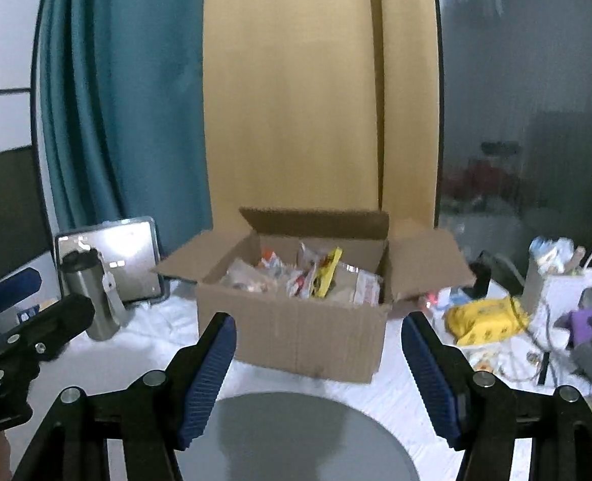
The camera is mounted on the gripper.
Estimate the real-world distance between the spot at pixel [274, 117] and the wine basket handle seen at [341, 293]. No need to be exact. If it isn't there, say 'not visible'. not visible
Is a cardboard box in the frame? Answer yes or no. Yes.
